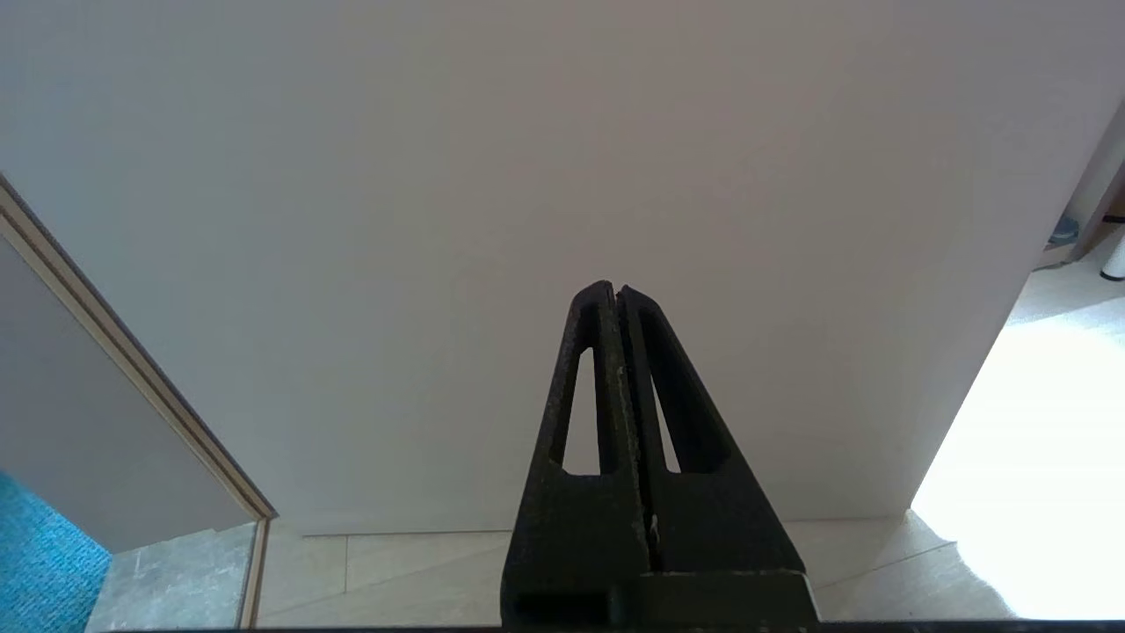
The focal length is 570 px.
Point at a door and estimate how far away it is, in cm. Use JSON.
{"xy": [527, 176], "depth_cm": 49.9}
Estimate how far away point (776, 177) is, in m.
0.492
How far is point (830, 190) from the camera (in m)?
0.498
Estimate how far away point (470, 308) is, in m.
0.596
